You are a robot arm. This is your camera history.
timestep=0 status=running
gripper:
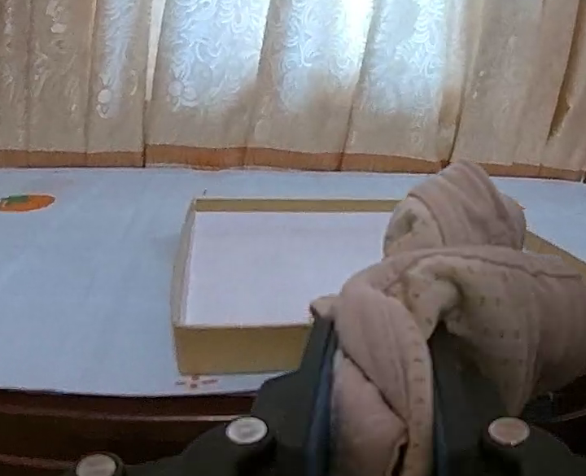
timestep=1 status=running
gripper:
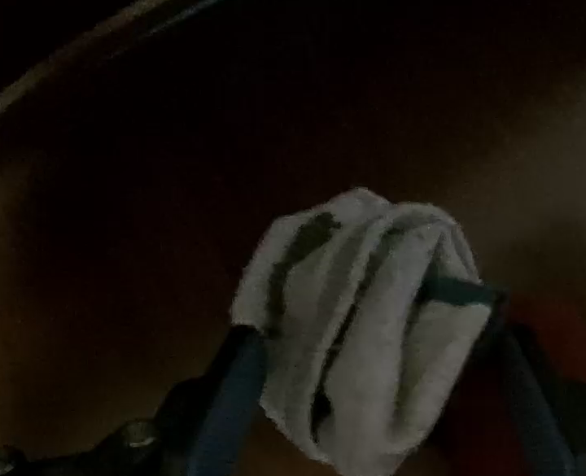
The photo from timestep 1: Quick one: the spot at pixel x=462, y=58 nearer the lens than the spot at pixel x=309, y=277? Nope
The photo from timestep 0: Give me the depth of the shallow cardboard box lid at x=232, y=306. Roughly 328 mm
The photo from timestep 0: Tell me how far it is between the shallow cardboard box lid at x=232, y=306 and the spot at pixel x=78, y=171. Roughly 496 mm
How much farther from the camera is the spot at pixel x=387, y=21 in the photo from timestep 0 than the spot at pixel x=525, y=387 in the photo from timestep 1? 609 mm
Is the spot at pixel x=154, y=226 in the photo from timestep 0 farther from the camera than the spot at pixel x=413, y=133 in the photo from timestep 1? Yep
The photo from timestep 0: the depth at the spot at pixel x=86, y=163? Roughly 735 mm
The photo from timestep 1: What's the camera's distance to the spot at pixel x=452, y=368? Roughly 102 mm
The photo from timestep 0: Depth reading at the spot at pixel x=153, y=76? Roughly 702 mm
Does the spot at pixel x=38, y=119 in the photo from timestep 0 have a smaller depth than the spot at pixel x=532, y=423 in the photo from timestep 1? Nope
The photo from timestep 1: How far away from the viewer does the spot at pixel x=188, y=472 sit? Roughly 74 mm
